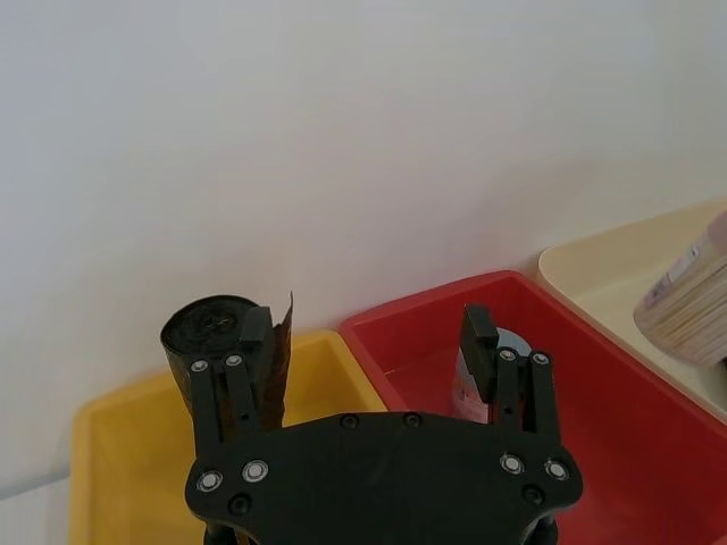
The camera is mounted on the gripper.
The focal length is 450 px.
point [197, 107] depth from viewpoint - 0.244 m
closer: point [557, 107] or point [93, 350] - Point [93, 350]
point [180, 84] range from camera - 0.236 m
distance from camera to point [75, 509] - 0.247 m
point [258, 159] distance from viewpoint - 0.273 m
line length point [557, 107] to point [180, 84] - 0.298 m
